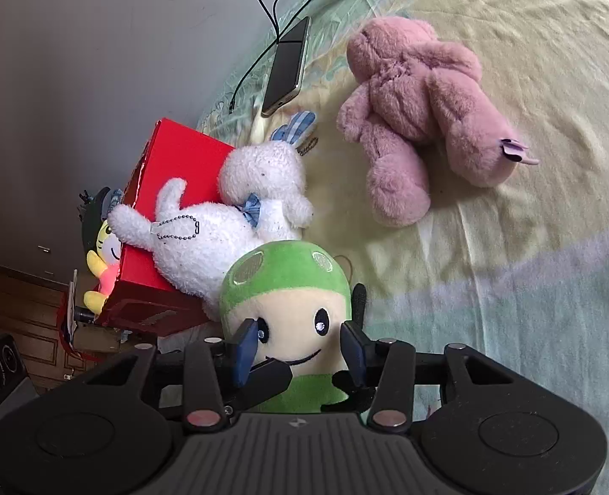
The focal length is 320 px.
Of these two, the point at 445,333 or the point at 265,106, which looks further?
the point at 265,106

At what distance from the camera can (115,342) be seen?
48.46 inches

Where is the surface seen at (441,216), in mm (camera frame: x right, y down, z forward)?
(80, -18, 173)

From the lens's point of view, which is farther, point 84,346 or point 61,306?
point 61,306

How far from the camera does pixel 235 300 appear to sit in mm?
152

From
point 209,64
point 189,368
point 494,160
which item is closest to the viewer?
point 189,368

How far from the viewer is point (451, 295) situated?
6.12 inches

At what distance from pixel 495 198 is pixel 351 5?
1.084 ft

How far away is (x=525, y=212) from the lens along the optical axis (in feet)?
0.431

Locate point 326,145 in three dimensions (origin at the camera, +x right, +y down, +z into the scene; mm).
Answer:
(21, -94, 280)

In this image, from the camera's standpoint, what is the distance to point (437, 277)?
165mm

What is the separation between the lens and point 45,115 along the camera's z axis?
0.633 m

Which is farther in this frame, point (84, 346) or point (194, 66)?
point (84, 346)

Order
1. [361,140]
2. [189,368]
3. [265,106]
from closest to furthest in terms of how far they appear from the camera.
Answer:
1. [189,368]
2. [361,140]
3. [265,106]

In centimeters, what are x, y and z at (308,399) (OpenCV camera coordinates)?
(0.2, 6.8, 13.1)

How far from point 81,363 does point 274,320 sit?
2860 millimetres

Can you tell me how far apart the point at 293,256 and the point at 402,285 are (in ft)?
0.234

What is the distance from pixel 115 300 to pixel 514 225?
0.346 metres

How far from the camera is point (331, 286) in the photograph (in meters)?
0.149

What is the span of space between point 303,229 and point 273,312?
0.460 ft

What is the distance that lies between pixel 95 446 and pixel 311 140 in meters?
0.299

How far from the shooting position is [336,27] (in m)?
0.325

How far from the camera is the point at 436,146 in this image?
184mm
